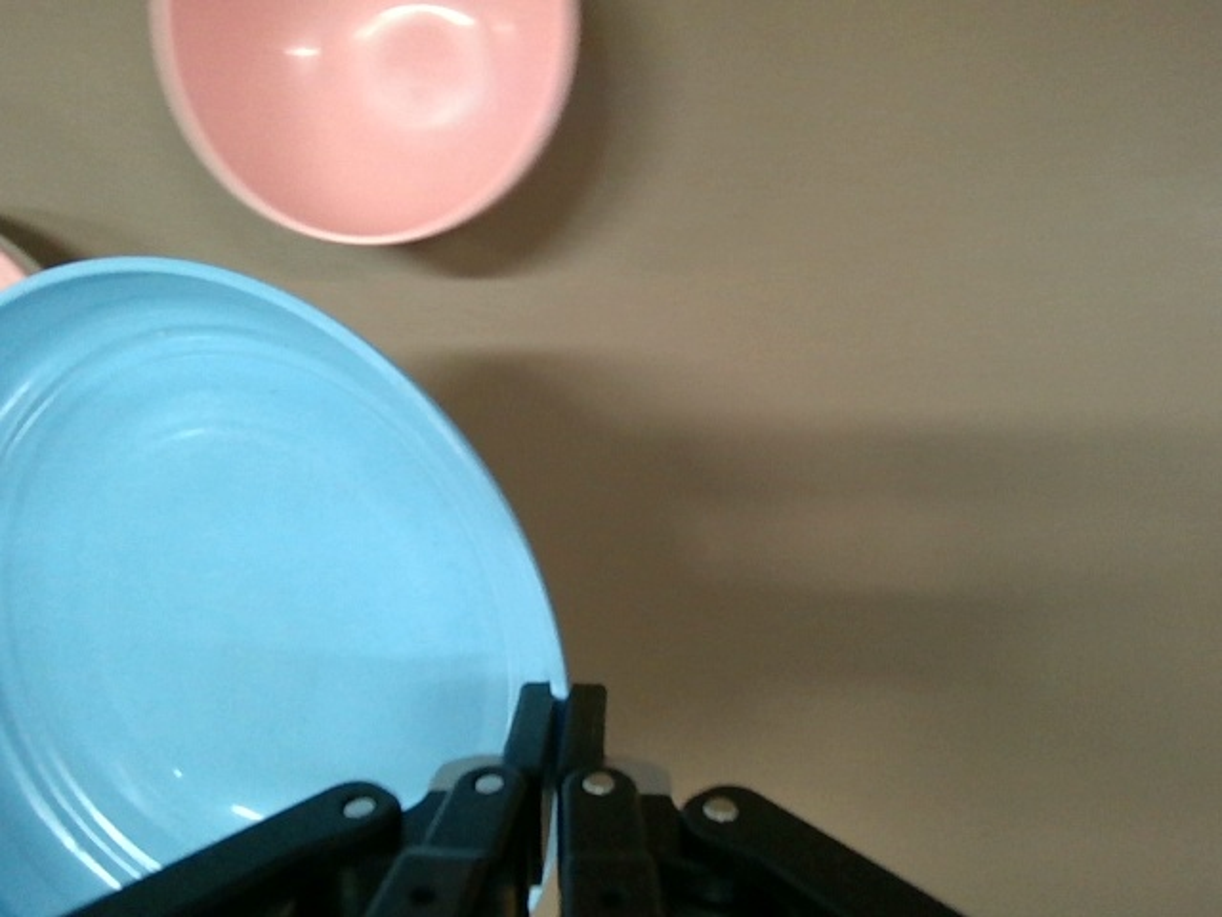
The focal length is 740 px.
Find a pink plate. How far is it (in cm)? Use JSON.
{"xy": [367, 123], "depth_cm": 27.6}
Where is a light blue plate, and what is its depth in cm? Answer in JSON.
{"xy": [273, 597], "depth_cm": 18.2}
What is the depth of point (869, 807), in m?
0.321
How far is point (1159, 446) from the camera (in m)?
0.285
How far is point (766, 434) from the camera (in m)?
0.298
